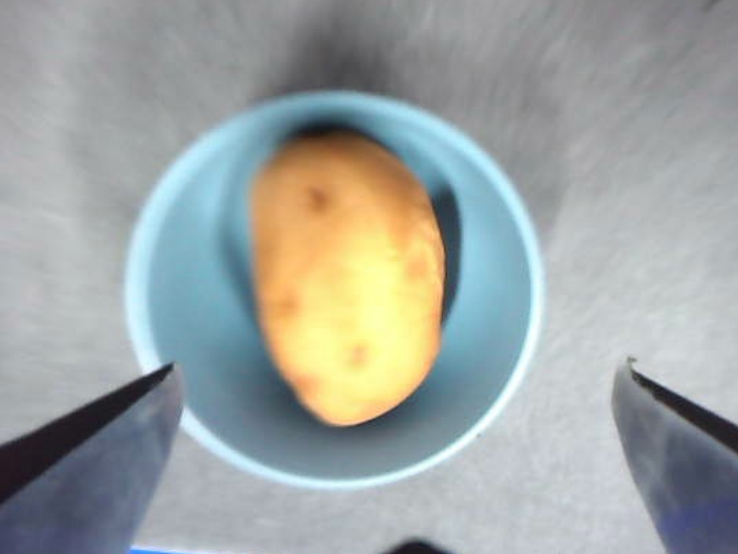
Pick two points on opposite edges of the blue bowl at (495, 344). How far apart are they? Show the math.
Real span ≈ 12.2 cm
Edges: (224, 122), (448, 455)
Apparent span = √((448 - 224)² + (455 - 122)²) = 401 px
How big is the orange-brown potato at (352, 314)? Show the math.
Real span ≈ 9.3 cm
Edges: (340, 135), (360, 422)
Apparent span = √((360 - 340)² + (422 - 135)²) = 288 px
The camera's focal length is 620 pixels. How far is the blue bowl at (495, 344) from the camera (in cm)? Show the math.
Depth = focal length × real span / apparent span = 620 × 12.2 / 401 = 18.9 cm
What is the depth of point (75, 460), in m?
0.090
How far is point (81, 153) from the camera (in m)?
0.219
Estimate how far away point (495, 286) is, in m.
0.210
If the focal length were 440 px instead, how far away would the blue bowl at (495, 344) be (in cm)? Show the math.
Depth = focal length × real span / apparent span = 440 × 12.2 / 401 = 13.4 cm
